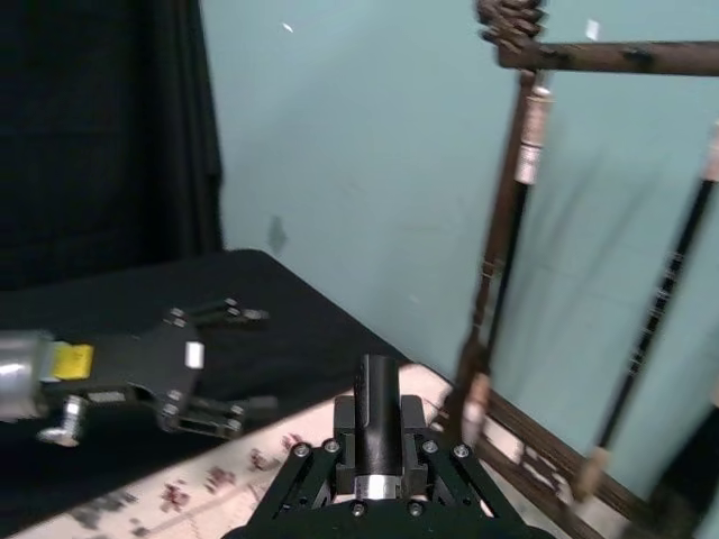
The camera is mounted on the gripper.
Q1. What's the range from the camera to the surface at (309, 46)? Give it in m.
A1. I'd say 0.580 m.

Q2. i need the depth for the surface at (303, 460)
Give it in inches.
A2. Somewhere near 5.4 in.

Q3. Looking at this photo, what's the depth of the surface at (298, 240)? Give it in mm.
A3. Its depth is about 713 mm.

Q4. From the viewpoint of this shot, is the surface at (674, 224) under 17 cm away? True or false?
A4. false

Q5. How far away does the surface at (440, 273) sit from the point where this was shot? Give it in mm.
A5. 483 mm or so.

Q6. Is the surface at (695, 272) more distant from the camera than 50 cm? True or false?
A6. false

